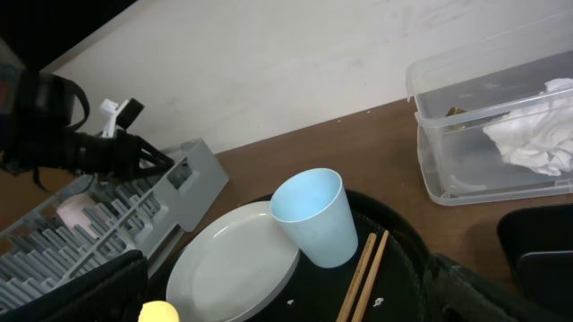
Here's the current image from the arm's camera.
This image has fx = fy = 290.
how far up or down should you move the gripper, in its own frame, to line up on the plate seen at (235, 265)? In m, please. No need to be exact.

down: 0.21 m

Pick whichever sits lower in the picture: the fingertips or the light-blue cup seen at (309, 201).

the fingertips

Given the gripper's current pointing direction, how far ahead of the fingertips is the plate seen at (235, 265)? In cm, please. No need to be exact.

21 cm

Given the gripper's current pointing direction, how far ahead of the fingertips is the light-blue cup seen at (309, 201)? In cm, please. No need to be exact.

21 cm

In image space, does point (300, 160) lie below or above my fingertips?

above

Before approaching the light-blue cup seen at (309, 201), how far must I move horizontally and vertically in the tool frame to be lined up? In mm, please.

right: 27 mm, then down: 107 mm

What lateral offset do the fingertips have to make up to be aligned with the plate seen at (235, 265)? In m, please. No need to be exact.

left: 0.06 m

